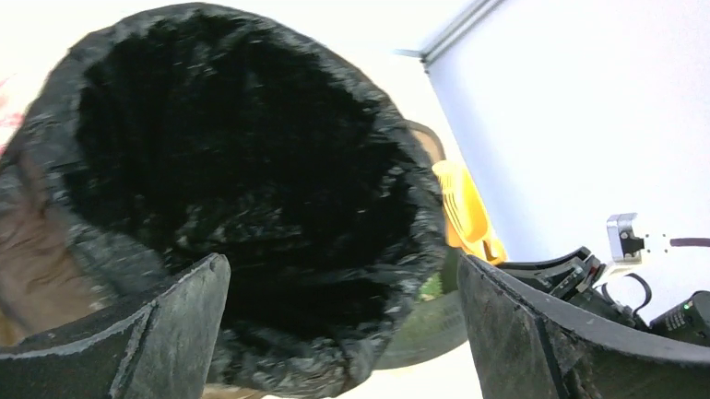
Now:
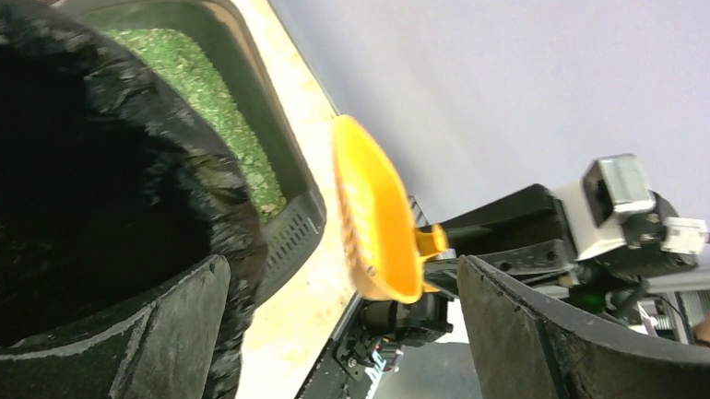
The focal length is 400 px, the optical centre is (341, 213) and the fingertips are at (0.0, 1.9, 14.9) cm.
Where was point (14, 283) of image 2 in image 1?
[269, 251]
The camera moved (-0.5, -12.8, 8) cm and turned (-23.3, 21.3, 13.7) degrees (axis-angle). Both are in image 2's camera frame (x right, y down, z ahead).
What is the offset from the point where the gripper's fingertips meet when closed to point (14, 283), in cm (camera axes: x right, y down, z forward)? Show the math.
Match in image 1: (269, 251)
Lens distortion: small
With the camera's turn undone = (269, 251) rotated by (23.3, -21.3, -13.7) degrees = (81, 117)
Parallax in y = 117 - 283 = -166 px
Pixels from centre = 117 - 213 = -96 px
Depth = (focal length * move down - pixels from centre * move ahead) / parallax = (400 * (-12.8) - (-96) * 8) / (-166) = (-5120 - (-768)) / (-166) = -4352 / (-166) = 26.2 cm
Right of the camera ~ -21.8 cm
Down from the camera ~ 4.7 cm
Offset = (right, down, depth) - fingertips = (-21.8, 4.7, 26.2) - (0.0, 1.9, 14.9) = (-21.8, 2.8, 11.3) cm
Is that point where the fingertips would close? no
